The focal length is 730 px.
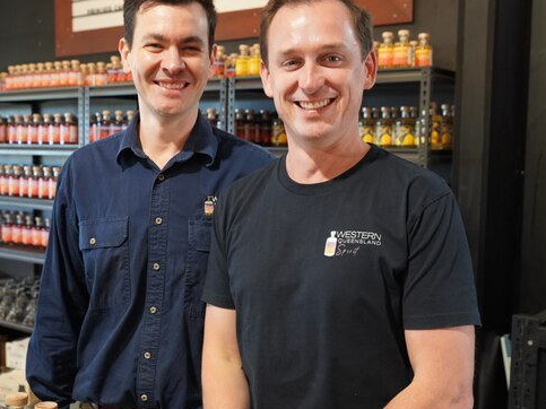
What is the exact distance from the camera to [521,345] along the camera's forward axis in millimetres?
2507

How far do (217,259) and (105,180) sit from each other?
48 cm

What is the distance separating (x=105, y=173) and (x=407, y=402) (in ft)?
3.33

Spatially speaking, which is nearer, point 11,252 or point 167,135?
point 167,135

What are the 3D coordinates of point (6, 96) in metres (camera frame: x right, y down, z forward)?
(-1.73, -0.70, 4.67)

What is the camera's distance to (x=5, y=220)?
4.91m

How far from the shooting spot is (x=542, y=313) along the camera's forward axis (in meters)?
2.61

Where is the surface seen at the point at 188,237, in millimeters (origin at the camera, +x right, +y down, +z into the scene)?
(-212, 83, 1805)

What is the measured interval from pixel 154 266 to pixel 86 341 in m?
0.30

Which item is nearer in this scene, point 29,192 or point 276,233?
point 276,233

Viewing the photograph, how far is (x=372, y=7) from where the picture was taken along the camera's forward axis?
368cm

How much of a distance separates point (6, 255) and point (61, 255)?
2.96 meters

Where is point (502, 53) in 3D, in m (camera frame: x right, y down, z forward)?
(0.94, -0.62, 3.03)

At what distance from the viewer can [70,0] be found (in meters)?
4.96

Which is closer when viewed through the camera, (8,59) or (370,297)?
(370,297)

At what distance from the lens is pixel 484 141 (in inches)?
116

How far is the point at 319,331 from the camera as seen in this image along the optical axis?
54.0 inches

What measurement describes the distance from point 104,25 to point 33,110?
88 centimetres

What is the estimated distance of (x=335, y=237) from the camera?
4.55 feet

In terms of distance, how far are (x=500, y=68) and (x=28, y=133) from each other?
114 inches

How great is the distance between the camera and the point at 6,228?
4.81 m

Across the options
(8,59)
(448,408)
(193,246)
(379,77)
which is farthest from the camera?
(8,59)

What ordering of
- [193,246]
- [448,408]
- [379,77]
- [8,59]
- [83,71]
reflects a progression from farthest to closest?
[8,59] → [83,71] → [379,77] → [193,246] → [448,408]
